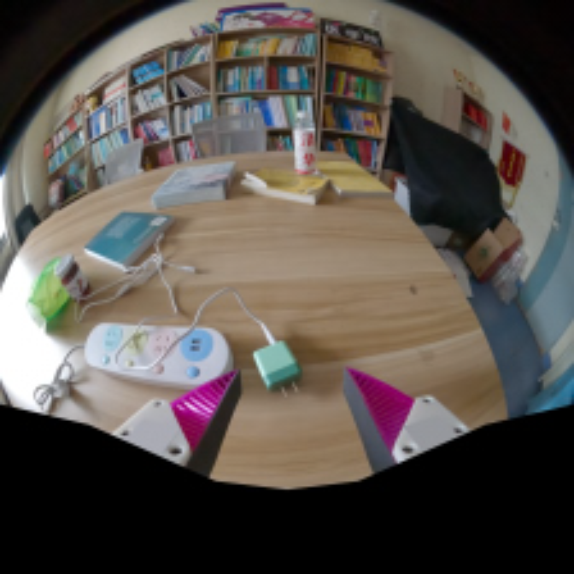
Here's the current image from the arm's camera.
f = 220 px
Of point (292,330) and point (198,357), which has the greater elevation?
point (198,357)
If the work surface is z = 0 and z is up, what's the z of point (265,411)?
0.0cm
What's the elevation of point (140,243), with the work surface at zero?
2.0cm
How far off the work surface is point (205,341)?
3.3cm
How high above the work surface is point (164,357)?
3.2cm
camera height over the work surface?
25.4cm
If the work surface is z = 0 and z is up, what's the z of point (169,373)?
3.1cm
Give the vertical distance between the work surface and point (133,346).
3.2cm
